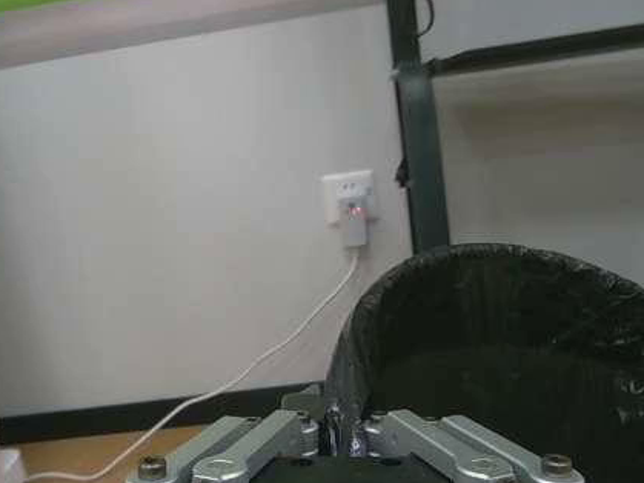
Seen from the camera, the spot at (274, 29) lies at a depth of 99 cm.
The spot at (635, 60) sits 99 cm from the camera.
distance from the spot at (34, 376) to the spot at (203, 22) is roughly 73 cm
